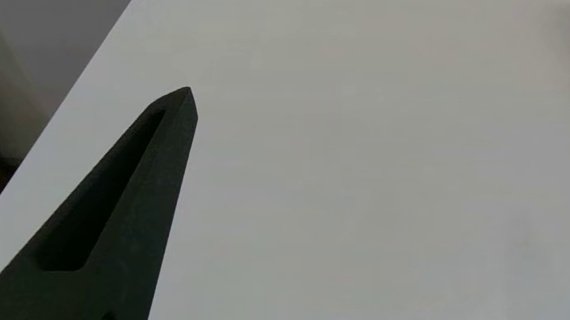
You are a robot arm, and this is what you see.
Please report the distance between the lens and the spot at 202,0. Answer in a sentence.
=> The camera is 0.509m from the spot at 202,0.
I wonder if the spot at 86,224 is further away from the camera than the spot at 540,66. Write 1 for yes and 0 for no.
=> 0
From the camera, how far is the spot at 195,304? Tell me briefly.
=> Roughly 0.303m.
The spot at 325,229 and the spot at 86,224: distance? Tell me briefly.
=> Around 0.246m.
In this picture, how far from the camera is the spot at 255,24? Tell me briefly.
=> About 0.477m from the camera.
